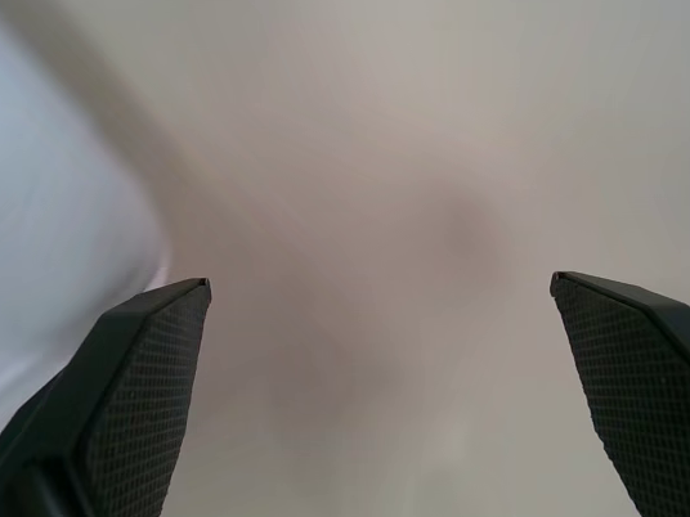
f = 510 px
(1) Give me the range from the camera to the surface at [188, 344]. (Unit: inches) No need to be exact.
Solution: 4 inches.
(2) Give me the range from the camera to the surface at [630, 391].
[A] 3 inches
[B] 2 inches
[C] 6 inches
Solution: [A] 3 inches
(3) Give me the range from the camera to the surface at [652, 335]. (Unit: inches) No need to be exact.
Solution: 3 inches.
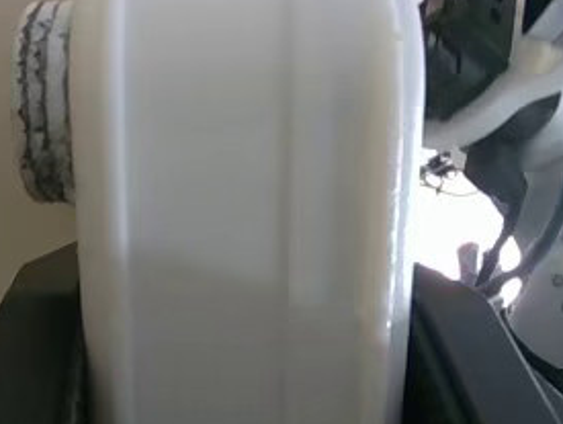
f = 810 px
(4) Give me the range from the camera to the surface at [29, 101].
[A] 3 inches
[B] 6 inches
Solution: [A] 3 inches
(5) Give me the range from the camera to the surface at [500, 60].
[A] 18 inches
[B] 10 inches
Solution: [B] 10 inches
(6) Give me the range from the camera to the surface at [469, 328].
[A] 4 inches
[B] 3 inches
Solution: [B] 3 inches
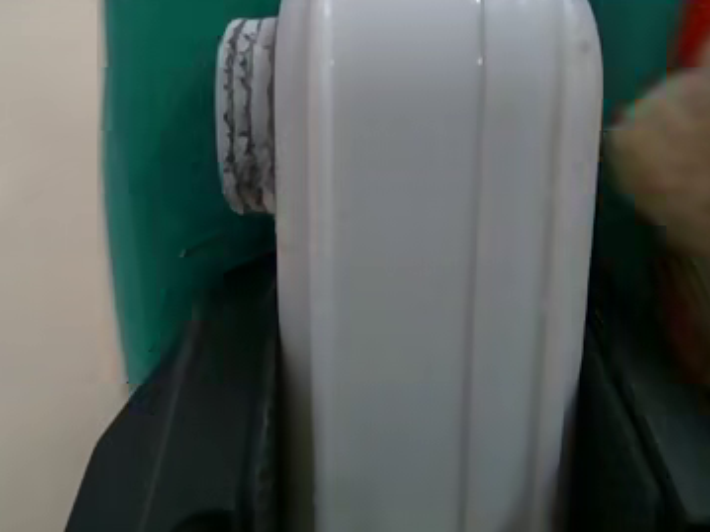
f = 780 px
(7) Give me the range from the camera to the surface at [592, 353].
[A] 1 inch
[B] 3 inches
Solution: [B] 3 inches
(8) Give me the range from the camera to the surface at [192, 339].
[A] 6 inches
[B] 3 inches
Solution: [B] 3 inches
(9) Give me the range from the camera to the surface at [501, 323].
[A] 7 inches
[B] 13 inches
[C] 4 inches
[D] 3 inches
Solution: [D] 3 inches
